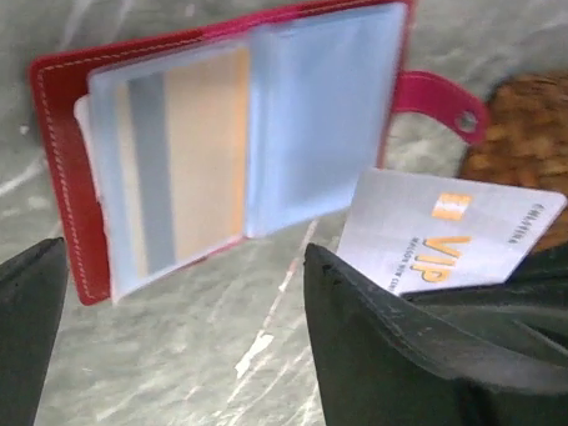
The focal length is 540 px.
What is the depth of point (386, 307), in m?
0.097
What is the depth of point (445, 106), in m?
0.241
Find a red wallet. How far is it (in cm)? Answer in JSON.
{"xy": [326, 26], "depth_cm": 19.9}
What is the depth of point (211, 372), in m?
0.302
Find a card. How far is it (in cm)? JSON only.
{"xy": [440, 232], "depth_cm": 16.6}
